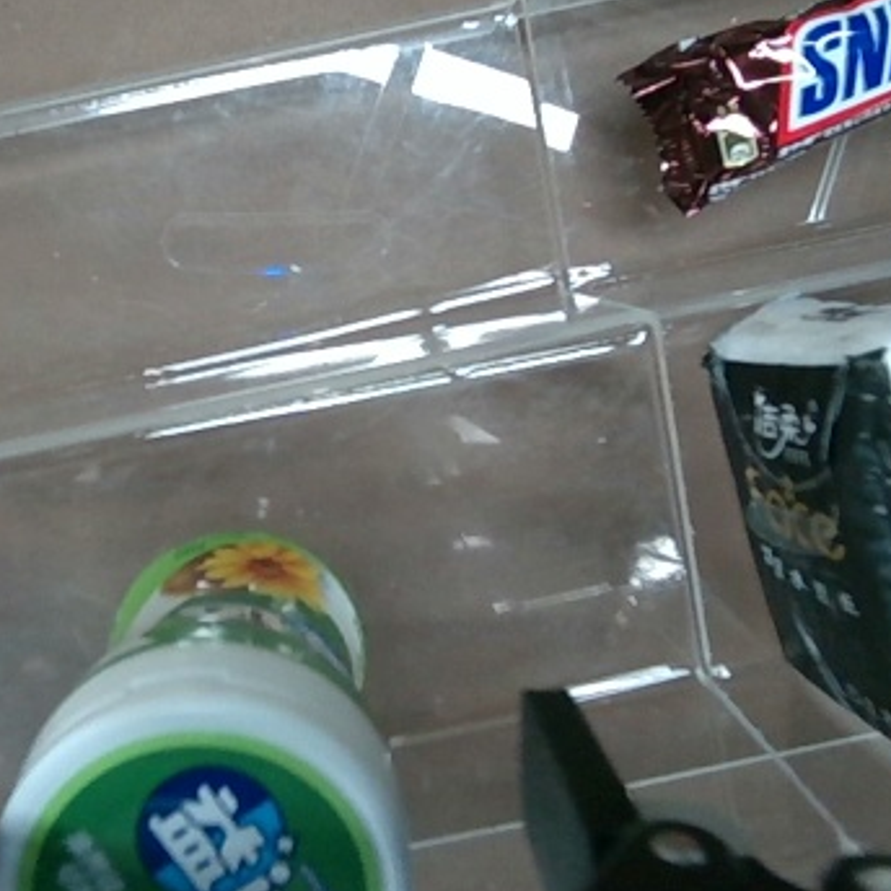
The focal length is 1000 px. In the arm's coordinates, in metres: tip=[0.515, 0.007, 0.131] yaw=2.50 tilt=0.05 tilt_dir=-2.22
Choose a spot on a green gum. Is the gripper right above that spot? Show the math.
Green gum: pixel (203, 812)
Where the gripper would land: (256, 706)
Error right in the image ≈ -0.004 m
Error up in the image ≈ 0.001 m
Image right, in the arm's axes = (cos(yaw), sin(yaw)) = (cos(2.50), sin(2.50)) = (-0.801, 0.598)
Image up, in the arm's axes = (-sin(yaw), cos(yaw)) = (-0.598, -0.801)
Move = error right * image right + error up * image up = -0.004 * (-0.801, 0.598) + 0.001 * (-0.598, -0.801) = (0.003, -0.003) m
Goal = tip + move = (0.515, 0.007) + (0.003, -0.003) = (0.518, 0.004) m
Length of the move = sqrt(0.003^2 + (-0.003)^2) = 0.004 m
Lined up (within 0.02 m)? 0.004 < 0.02, so yes
